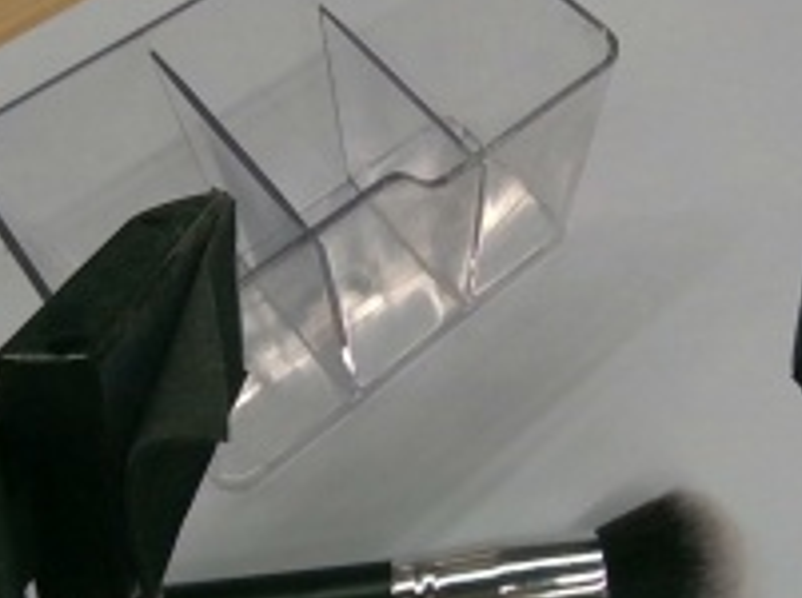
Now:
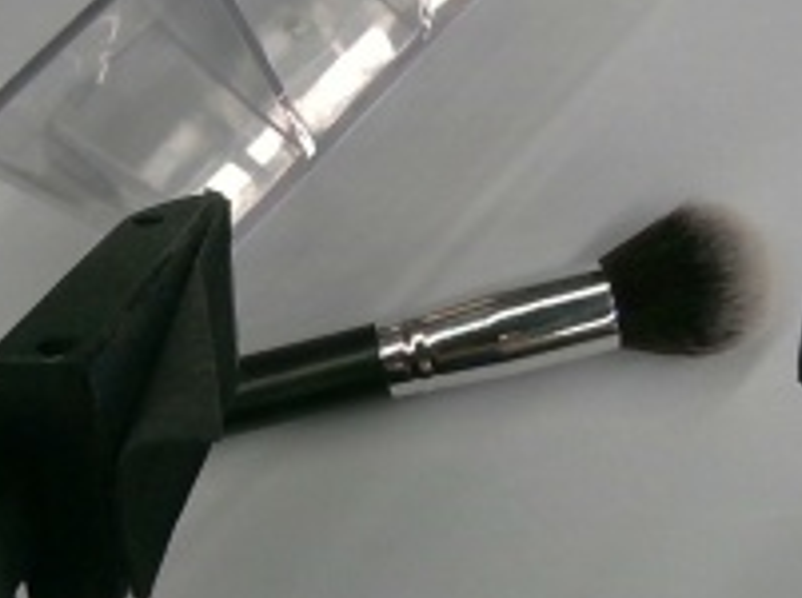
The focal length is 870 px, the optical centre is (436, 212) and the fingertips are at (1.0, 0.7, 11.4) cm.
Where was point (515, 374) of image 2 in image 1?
out of view
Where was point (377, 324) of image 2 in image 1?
[392, 561]
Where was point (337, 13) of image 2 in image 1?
[400, 284]
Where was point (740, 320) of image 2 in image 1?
out of view
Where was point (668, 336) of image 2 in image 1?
out of view
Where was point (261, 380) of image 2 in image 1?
out of view
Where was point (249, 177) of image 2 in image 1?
[300, 412]
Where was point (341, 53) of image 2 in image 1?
[396, 316]
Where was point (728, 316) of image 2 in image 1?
out of view
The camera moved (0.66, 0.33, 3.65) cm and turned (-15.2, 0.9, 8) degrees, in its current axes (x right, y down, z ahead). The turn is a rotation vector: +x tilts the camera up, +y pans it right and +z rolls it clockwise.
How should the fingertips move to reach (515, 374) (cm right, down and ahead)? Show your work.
In image 1: out of view, so can't triangulate
Depth: about 19.7 cm
Right of the camera = (x - centre x) * depth / focal length = (515 - 436) * 19.7 / 870 = 1.8 cm
Down from the camera = (y - centre y) * depth / focal length = (374 - 212) * 19.7 / 870 = 3.7 cm
Offset = (right, down, depth) - fingertips = (1.8, 3.7, 19.7) - (1.0, 0.7, 11.4) = (0.8, 3.0, 8.3) cm
Between the fingers? no
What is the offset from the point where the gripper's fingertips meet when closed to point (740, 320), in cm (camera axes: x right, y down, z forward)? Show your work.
In image 1: out of view, so can't triangulate
Depth: about 18.3 cm
Right of the camera = (x - centre x) * depth / focal length = (740 - 436) * 18.3 / 870 = 6.4 cm
Down from the camera = (y - centre y) * depth / focal length = (320 - 212) * 18.3 / 870 = 2.3 cm
Offset = (right, down, depth) - fingertips = (6.4, 2.3, 18.3) - (1.0, 0.7, 11.4) = (5.4, 1.6, 6.9) cm
Between the fingers? no
